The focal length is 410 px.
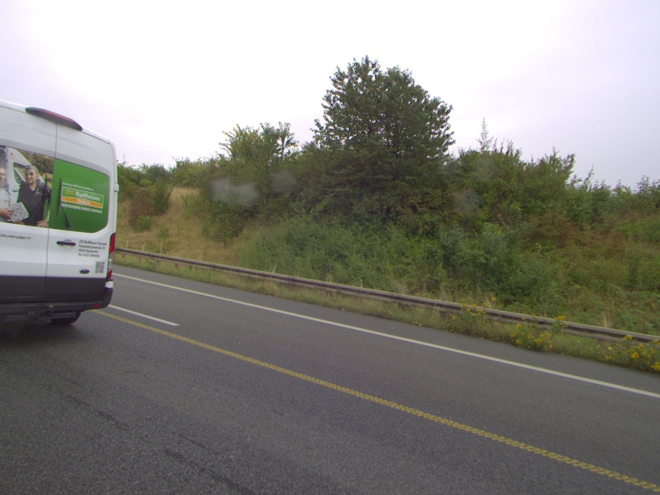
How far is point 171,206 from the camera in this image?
31.0 meters

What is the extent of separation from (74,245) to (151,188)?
28.8 m

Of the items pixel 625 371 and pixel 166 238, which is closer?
pixel 625 371

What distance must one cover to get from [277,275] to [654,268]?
13906 mm

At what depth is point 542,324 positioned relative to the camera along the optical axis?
11.0 meters

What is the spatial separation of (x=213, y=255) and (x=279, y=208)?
4.91 meters

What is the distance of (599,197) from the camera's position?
1918 centimetres

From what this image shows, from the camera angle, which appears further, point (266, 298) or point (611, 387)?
point (266, 298)

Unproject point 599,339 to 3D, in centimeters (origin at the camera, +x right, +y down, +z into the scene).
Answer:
(691, 228, 1071)

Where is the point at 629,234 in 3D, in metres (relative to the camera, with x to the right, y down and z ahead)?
(12.42, -0.52, 17.49)

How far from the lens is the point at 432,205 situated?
19323 millimetres

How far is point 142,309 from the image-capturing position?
817cm

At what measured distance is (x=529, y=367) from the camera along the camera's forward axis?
773cm

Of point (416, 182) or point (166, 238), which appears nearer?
point (416, 182)

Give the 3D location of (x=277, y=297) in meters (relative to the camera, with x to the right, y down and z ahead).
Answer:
(-1.89, 1.71, 14.45)

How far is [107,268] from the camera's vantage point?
5.18 m

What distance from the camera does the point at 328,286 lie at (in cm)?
1415

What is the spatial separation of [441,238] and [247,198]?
13.9 m

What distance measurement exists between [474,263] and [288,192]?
45.4 feet

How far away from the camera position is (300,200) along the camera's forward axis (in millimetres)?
26325

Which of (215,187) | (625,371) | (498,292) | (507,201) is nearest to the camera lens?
(625,371)

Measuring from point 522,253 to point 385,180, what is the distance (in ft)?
26.5

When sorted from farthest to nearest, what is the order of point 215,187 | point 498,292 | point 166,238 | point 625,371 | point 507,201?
point 215,187 → point 166,238 → point 507,201 → point 498,292 → point 625,371
